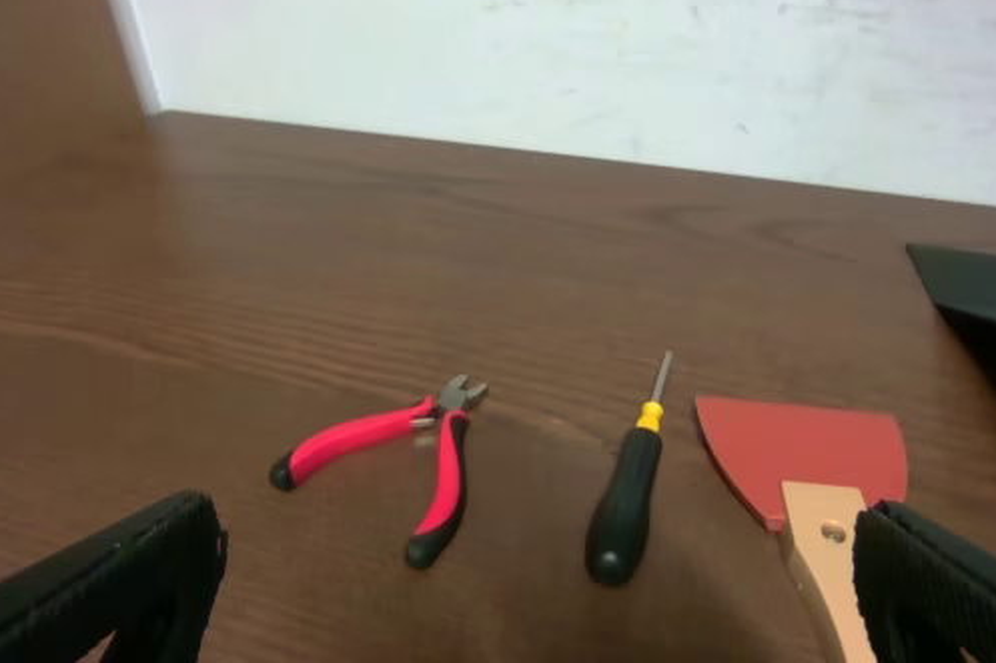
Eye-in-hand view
### Is the right half of the image free of the rounded orange-red blade?
No

### Where should a robot be, right or left of the rounded orange-red blade, to push it away from the side edge of the picture it's nearest?
Right

